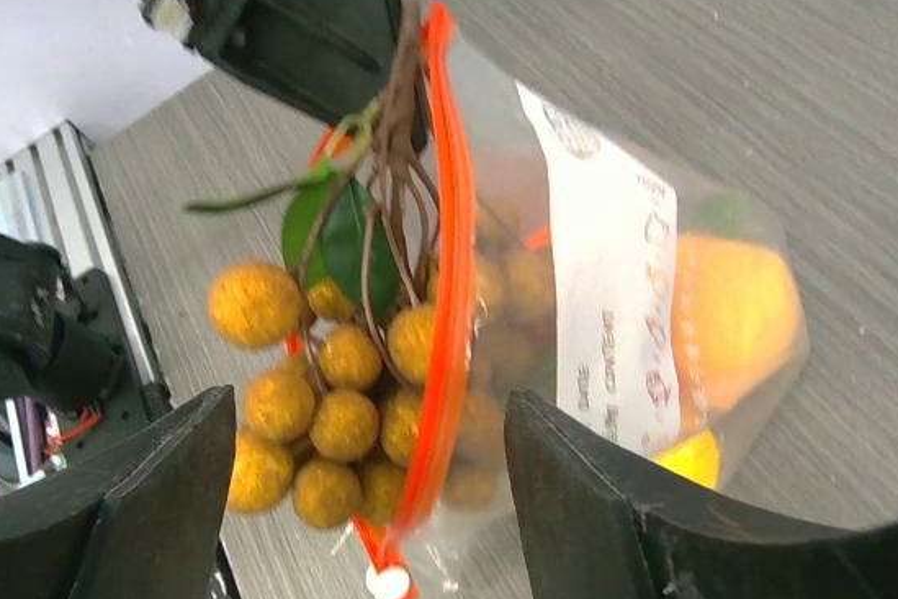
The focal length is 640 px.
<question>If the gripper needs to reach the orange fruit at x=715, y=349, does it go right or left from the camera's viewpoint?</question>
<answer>right</answer>
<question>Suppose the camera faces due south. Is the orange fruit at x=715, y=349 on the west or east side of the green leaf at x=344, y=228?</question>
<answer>west</answer>
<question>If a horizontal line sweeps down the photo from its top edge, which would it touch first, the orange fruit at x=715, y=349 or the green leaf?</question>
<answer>the green leaf</answer>
